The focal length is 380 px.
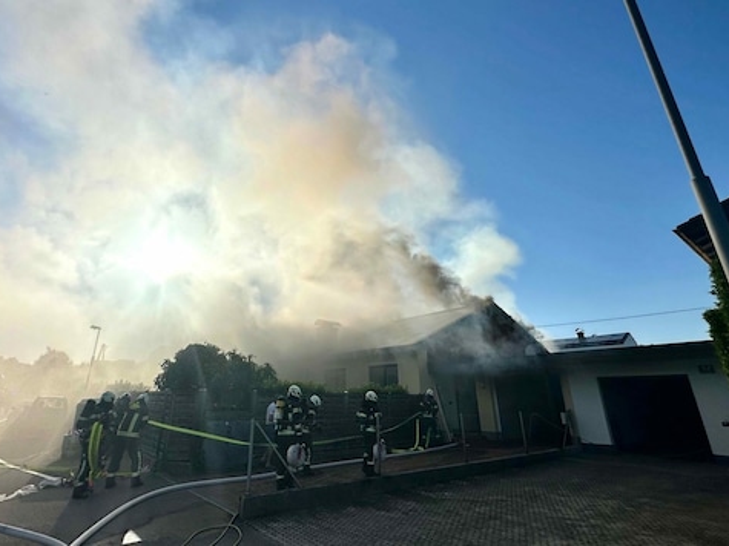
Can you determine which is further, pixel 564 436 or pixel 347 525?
pixel 564 436

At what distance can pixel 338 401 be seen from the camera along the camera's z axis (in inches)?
440

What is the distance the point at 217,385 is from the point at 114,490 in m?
3.16

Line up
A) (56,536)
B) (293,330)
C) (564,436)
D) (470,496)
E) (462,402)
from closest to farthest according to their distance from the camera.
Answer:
(56,536) → (470,496) → (564,436) → (462,402) → (293,330)

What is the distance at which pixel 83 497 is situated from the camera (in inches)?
253

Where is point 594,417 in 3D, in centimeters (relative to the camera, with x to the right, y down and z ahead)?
(792, 511, 1401)

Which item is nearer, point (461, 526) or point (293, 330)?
point (461, 526)

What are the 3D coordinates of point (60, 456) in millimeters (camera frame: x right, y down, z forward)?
(-9550, 5781, 10988)

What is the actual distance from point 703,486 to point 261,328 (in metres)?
17.5

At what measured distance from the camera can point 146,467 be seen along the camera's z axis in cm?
901

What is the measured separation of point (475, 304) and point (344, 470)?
11.6 m

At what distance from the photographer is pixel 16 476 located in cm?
799

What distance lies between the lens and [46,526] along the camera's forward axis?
4824 millimetres

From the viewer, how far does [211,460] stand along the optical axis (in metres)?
8.50

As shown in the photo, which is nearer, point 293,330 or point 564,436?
point 564,436

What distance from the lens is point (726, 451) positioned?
11819 millimetres

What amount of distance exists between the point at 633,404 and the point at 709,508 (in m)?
9.57

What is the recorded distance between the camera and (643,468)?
1078 cm

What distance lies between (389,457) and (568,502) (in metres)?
4.77

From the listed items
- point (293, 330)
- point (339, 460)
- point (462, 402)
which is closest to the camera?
point (339, 460)

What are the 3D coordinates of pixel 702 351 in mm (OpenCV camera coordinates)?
(9695, 2336, 11950)

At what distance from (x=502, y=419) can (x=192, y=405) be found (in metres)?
12.6

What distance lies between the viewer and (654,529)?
580 centimetres
